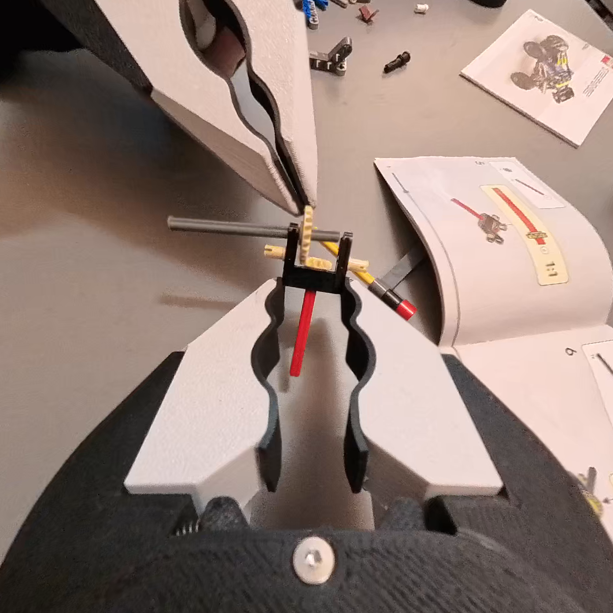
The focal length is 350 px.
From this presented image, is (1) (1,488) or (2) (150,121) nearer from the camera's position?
(1) (1,488)

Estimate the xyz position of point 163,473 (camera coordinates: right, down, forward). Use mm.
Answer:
(-26, 31, 64)

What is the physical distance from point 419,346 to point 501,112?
0.258 meters

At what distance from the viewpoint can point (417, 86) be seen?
0.866ft

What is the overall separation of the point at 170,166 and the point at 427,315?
163 mm

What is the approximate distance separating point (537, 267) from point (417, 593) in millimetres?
179

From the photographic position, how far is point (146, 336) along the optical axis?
160 millimetres

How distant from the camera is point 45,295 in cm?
16.2

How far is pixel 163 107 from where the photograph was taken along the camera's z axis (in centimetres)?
12.7

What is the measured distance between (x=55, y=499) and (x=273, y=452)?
39 millimetres

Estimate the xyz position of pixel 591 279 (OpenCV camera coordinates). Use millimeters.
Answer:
(151, -13, 185)

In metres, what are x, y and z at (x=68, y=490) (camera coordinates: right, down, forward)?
(-0.041, 0.032, 0.062)

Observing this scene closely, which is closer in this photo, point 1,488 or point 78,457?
point 78,457

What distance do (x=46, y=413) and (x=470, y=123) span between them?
30.2cm

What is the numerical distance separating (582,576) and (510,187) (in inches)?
8.50

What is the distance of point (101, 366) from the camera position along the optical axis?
0.152m

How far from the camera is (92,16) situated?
0.120m

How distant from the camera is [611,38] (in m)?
0.335

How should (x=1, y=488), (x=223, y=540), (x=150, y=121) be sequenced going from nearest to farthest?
(x=223, y=540), (x=1, y=488), (x=150, y=121)

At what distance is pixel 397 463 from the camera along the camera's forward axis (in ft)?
0.215

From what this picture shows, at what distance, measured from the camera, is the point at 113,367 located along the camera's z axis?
152 mm

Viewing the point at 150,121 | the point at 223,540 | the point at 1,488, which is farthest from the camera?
the point at 150,121
